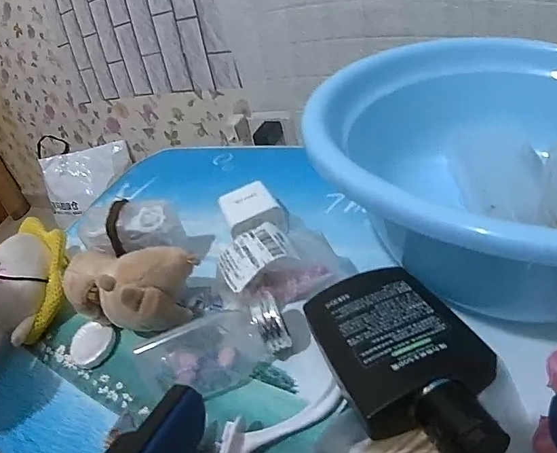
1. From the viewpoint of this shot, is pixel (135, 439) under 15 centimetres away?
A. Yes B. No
A
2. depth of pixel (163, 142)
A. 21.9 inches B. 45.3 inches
B
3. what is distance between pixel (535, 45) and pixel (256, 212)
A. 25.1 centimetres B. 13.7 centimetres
A
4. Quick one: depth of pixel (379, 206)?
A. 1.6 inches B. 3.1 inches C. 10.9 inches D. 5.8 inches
D
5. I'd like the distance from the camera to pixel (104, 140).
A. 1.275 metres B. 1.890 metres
A
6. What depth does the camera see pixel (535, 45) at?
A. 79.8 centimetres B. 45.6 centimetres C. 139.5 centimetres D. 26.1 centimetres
D
